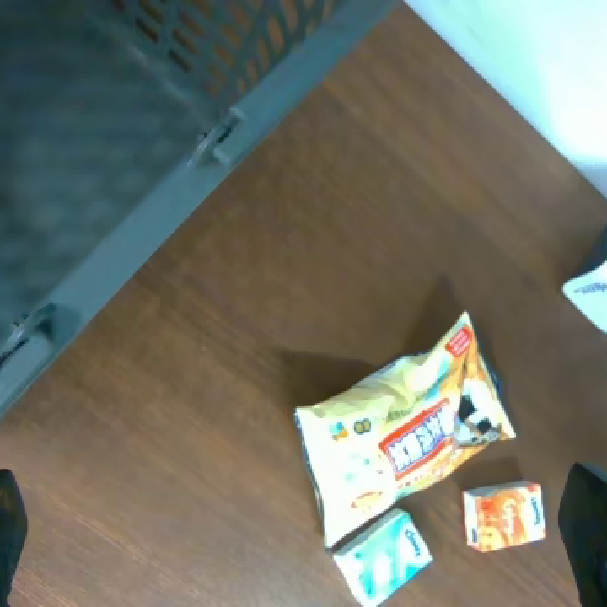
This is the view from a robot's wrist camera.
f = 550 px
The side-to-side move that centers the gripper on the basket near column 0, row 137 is 0.232 m to the left.
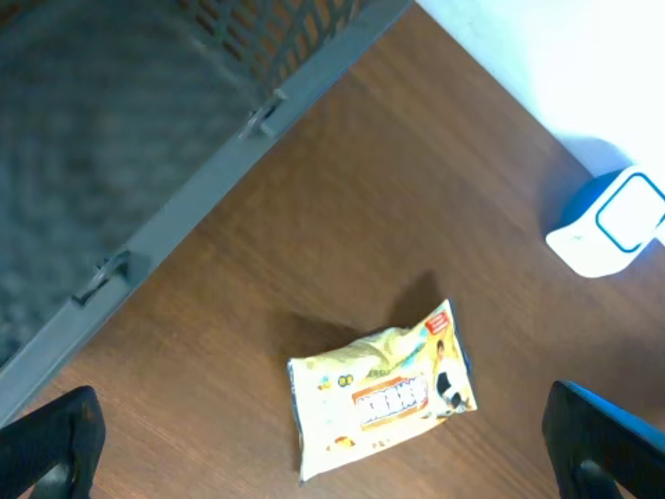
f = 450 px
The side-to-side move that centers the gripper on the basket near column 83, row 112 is 0.234 m to the left.
